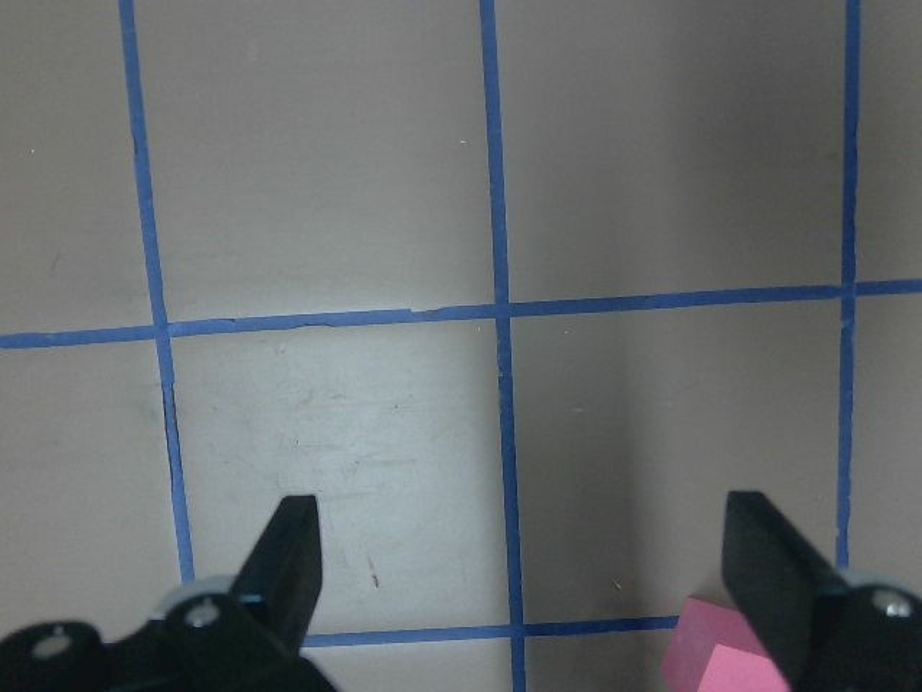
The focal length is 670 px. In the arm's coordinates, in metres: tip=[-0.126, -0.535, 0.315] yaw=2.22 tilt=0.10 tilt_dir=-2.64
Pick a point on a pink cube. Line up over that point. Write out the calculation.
Pink cube: at (715, 655)
Where the gripper would land: (493, 352)
Error right in the picture ≈ 0.139 m
Error up in the picture ≈ -0.191 m
Picture right, in the arm's axes = (cos(yaw), sin(yaw)) = (cos(2.22), sin(2.22)) = (-0.605, 0.797)
Picture up, in the arm's axes = (-sin(yaw), cos(yaw)) = (-0.797, -0.605)
Move = error right * picture right + error up * picture up = 0.139 * (-0.605, 0.797) + (-0.191) * (-0.797, -0.605) = (0.068, 0.226) m
New position = tip + move = (-0.126, -0.535) + (0.068, 0.226) = (-0.058, -0.309) m
Distance to move = sqrt(0.068^2 + 0.226^2) = 0.236 m
Lined up already (within 0.02 m)? 0.236 >= 0.02, so no
